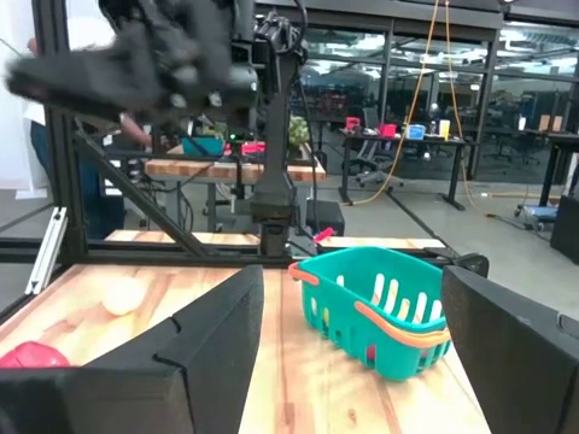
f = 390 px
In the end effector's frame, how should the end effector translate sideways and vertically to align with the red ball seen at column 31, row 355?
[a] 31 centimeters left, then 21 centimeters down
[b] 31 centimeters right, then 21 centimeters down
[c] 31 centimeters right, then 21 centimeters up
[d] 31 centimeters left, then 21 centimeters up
a
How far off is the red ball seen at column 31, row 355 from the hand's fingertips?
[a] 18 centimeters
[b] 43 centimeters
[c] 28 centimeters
b
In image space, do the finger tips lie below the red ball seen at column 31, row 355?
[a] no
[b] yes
a
